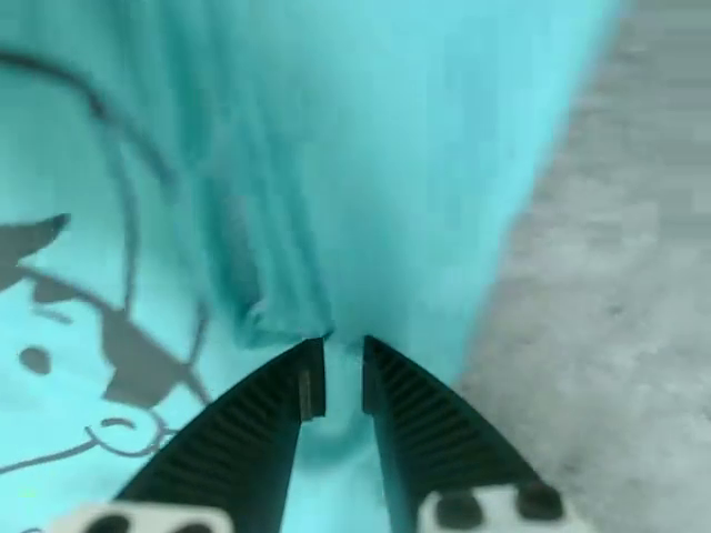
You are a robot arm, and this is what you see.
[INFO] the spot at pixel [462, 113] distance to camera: 113 millimeters
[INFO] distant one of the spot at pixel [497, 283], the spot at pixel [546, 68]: the spot at pixel [497, 283]
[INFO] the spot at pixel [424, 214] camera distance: 123 millimeters
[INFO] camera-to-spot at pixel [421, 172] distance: 119 millimeters
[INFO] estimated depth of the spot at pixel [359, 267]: 128 millimeters
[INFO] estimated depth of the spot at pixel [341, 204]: 122 millimeters
